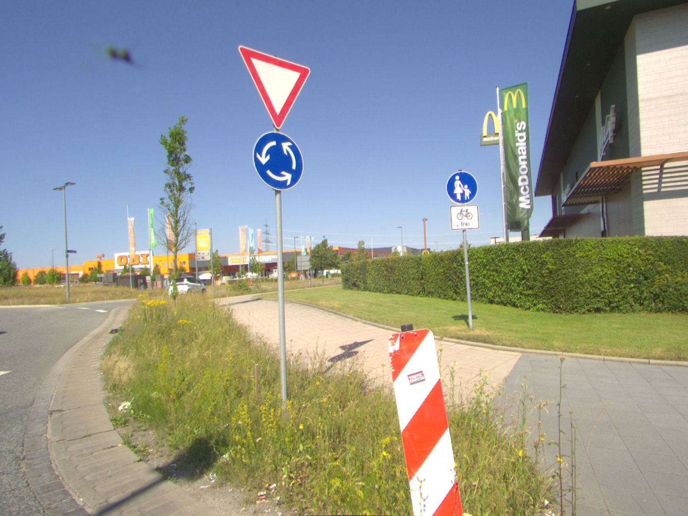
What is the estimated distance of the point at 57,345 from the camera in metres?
8.31

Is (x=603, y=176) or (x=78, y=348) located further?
(x=603, y=176)

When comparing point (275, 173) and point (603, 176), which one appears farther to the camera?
point (603, 176)

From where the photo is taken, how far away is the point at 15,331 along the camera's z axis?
34.7ft

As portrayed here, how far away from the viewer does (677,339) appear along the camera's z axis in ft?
20.8

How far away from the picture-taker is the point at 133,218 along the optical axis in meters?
47.1

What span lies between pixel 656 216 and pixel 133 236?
47274 mm

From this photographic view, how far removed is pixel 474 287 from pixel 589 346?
22.0 ft

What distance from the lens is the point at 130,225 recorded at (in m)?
47.3

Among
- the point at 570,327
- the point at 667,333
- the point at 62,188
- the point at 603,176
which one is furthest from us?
the point at 62,188

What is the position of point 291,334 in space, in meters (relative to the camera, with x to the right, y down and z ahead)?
(-1.12, 1.57, 8.95)

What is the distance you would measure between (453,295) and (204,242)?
43884mm

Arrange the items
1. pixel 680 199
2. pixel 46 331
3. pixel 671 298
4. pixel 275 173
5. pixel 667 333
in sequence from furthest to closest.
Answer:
pixel 680 199 > pixel 46 331 > pixel 671 298 > pixel 667 333 > pixel 275 173

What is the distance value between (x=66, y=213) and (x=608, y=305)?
28.8m

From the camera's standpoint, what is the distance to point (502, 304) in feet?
38.1

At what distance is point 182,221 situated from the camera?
47.3ft

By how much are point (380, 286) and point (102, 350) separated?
13.4 metres

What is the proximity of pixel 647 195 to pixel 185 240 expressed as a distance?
15393 mm

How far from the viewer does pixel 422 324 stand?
8.81m

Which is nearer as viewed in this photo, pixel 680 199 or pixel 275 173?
pixel 275 173

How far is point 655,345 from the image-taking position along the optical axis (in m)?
6.14

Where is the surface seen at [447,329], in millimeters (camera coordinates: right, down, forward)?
(2025, 1335, 8170)

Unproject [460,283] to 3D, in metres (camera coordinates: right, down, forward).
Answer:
(3.74, 0.77, 13.45)
